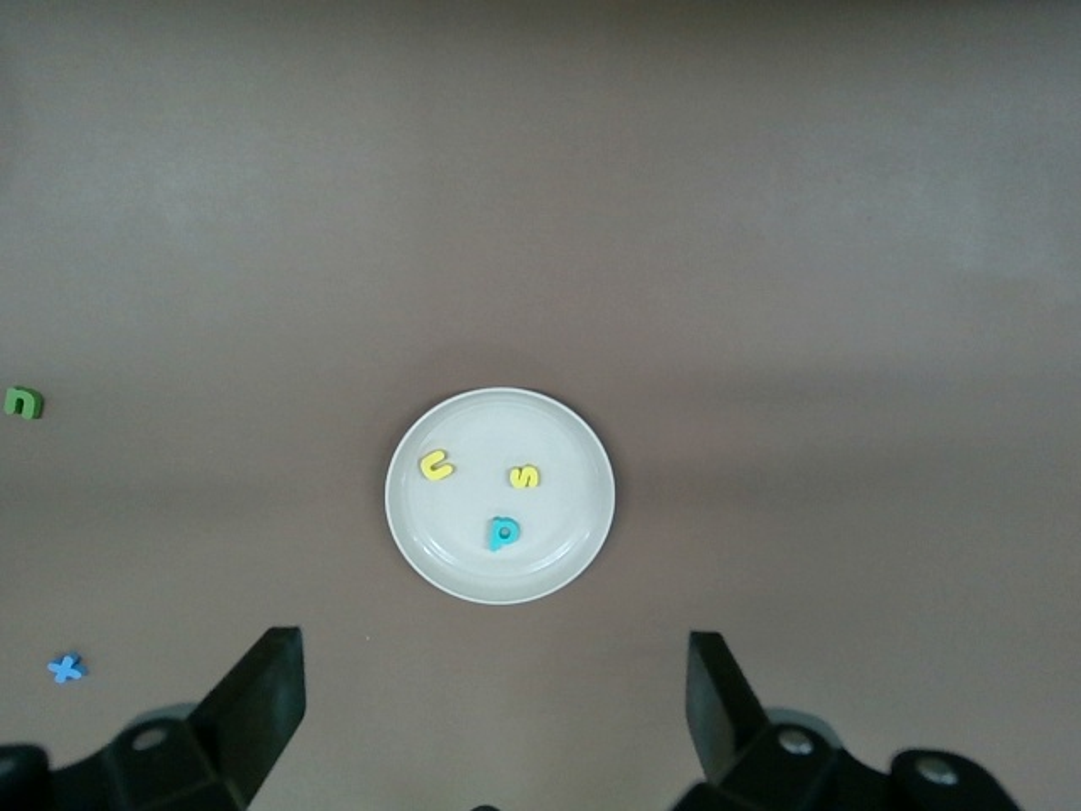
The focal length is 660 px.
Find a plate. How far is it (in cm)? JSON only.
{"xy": [500, 482], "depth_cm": 58.0}
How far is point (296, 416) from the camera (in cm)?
56.7
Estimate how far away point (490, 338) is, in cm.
55.9
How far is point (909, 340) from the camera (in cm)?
57.5
